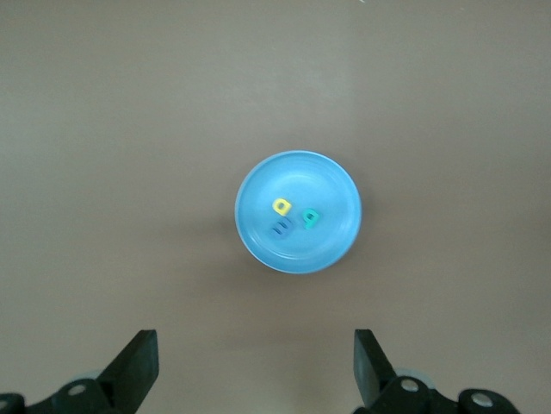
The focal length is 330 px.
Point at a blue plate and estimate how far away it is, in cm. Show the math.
Position in the image: (297, 203)
Edge pixels: (235, 212), (361, 212)
Size in pixels = 361 - 235 = 126 px
Actual size ≈ 19.7 cm
Distance = focal length * actual size / size in pixels = 330 * 19.7 / 126 = 51.6 cm
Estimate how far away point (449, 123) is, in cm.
52.5
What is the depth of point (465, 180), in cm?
54.1
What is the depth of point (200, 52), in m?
0.507
